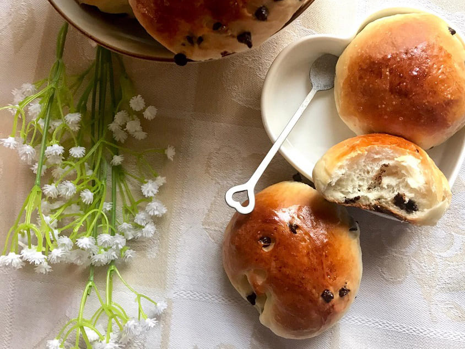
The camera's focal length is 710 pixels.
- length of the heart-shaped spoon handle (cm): 9.0
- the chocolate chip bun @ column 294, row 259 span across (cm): 9.5
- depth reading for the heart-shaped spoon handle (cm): 44.4
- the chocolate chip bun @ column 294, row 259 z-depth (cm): 42.6
